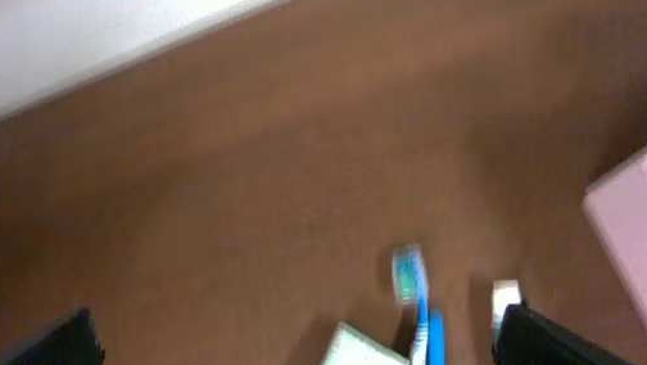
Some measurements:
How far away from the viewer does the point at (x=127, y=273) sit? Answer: roughly 39.3 cm
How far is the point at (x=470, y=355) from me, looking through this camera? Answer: roughly 31.0 cm
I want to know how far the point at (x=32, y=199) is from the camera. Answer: roughly 44.8 cm
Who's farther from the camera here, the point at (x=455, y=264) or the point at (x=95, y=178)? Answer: the point at (x=95, y=178)
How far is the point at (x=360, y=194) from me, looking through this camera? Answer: roughly 36.6 cm
